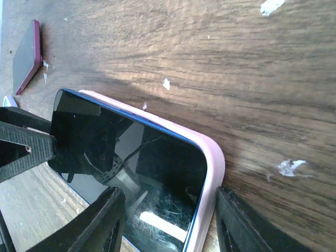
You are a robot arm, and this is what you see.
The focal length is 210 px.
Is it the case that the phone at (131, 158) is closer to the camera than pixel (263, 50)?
No
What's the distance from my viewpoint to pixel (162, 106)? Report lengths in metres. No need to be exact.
0.13 m
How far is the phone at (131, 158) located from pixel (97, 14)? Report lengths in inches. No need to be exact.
6 in
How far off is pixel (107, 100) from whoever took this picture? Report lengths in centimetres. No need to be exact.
15 cm
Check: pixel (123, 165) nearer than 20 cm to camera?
Yes
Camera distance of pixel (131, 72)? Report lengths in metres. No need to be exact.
0.15 m
